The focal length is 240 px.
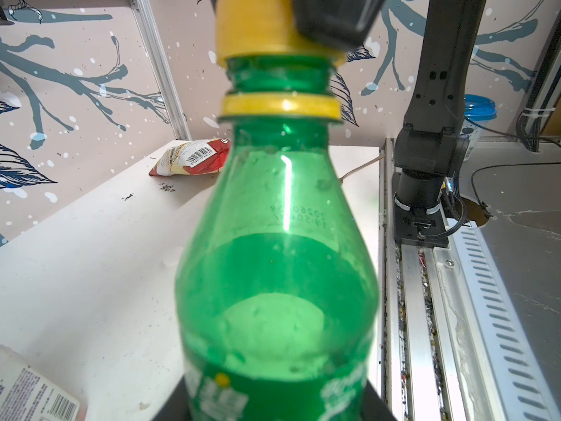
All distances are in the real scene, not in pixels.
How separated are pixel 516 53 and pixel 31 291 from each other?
1007mm

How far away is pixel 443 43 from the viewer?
259 mm

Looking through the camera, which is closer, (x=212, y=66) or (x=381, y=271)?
(x=381, y=271)

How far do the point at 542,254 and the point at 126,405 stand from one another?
538 millimetres

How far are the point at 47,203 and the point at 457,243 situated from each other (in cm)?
85.9

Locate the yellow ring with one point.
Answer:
(282, 106)

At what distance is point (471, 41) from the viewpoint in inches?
9.82

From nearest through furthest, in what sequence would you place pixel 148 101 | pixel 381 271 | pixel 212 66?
pixel 381 271
pixel 212 66
pixel 148 101

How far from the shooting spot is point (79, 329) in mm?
310

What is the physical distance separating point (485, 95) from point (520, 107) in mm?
81

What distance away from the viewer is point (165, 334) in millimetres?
293

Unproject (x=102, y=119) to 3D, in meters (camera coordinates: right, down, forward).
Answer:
(-0.508, -0.245, 0.655)

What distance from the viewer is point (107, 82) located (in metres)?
0.653

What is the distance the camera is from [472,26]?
0.242 metres

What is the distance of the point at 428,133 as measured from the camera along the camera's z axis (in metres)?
0.321

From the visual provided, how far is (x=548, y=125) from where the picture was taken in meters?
0.574

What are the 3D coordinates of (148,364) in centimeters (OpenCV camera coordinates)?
(-15.0, 16.3, 26.8)

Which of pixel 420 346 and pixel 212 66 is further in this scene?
pixel 212 66
